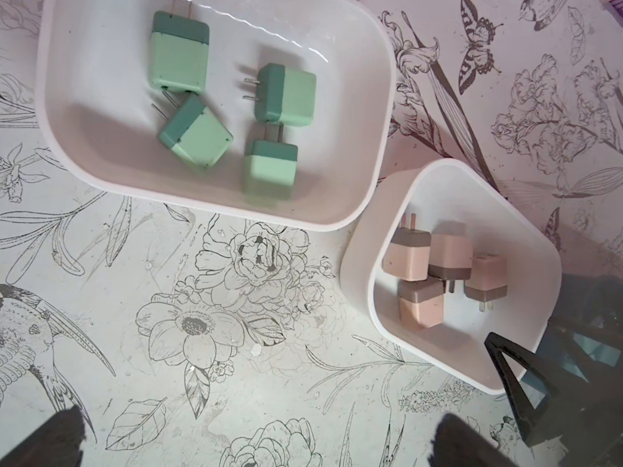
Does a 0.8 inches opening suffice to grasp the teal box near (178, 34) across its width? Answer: No.
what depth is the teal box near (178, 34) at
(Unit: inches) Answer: Around 10.3 inches.
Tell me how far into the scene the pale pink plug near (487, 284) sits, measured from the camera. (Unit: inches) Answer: Around 16.0 inches.
